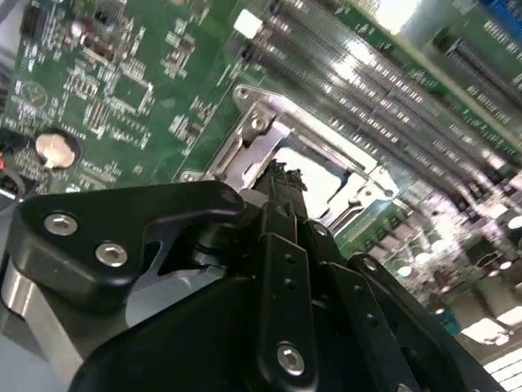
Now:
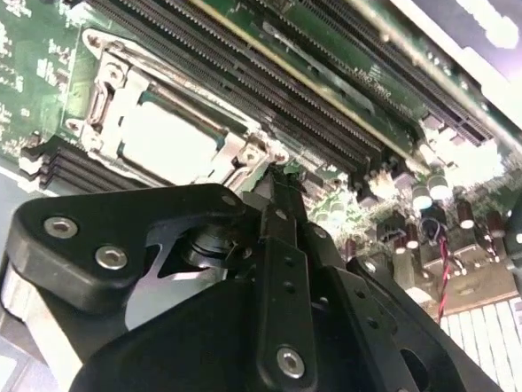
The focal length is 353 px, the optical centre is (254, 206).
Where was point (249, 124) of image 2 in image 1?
[369, 162]
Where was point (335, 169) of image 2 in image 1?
[436, 201]
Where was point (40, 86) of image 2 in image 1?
[166, 141]
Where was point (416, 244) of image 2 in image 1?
[508, 264]
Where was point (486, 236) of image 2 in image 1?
out of view
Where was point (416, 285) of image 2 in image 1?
[517, 302]
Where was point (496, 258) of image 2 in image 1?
out of view
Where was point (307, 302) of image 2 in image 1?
on the gripper
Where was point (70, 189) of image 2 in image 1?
hidden
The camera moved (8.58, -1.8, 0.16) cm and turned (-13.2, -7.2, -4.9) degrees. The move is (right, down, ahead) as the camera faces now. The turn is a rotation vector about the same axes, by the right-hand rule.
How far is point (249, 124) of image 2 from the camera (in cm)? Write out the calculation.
Match in image 1: (369, 162)
Lens distortion: small
Without the rotation = (369, 162) rotated by (13.2, 7.2, 4.9) degrees = (436, 84)
Shift in x = 436 - 249 = 187 px
Pixels from centre = 436 - 254 = 182 px
Depth = (focal length * move right - pixels from centre * move ahead) / shift = (353 * 8.58 - 182 * 0.16) / 187 = (3028.74 - 29.12) / 187 = 2999.62 / 187 = 16.0 cm
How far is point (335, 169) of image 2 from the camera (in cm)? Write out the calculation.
Match in image 1: (436, 201)
Lens distortion: small
Without the rotation = (436, 201) rotated by (13.2, 7.2, 4.9) degrees = (506, 134)
Shift in x = 506 - 335 = 171 px
Pixels from centre = 506 - 254 = 252 px
Depth = (focal length * move right - pixels from centre * move ahead) / shift = (353 * 8.58 - 252 * 0.16) / 171 = (3028.74 - 40.32) / 171 = 2988.42 / 171 = 17.5 cm
